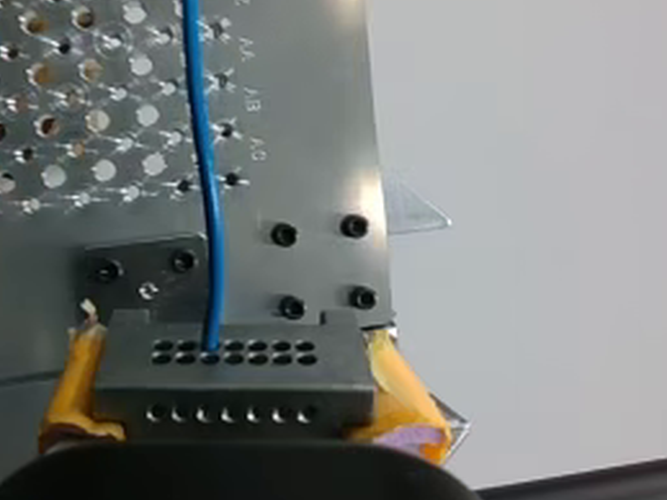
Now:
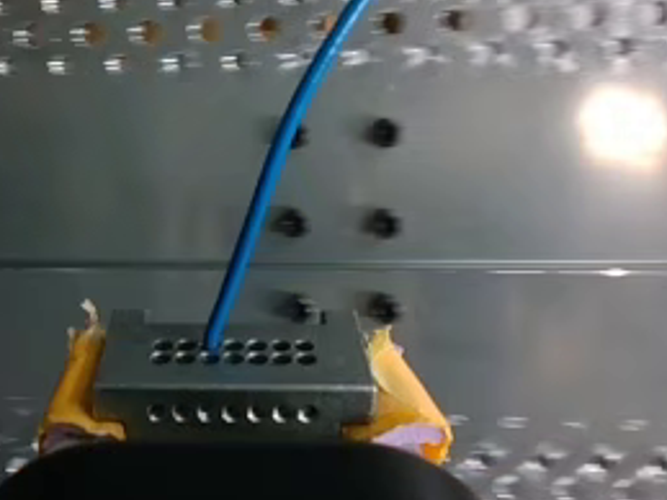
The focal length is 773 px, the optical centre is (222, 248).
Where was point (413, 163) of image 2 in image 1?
out of view
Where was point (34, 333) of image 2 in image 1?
out of view
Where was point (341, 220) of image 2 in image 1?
out of view
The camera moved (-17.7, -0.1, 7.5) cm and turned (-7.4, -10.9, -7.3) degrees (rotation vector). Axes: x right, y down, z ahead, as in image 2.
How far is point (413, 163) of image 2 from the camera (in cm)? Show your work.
In image 1: out of view, so can't triangulate
Estimated depth ≈ 25.6 cm
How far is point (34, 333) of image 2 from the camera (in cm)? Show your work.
In image 1: out of view, so can't triangulate
Estimated depth ≈ 28.5 cm
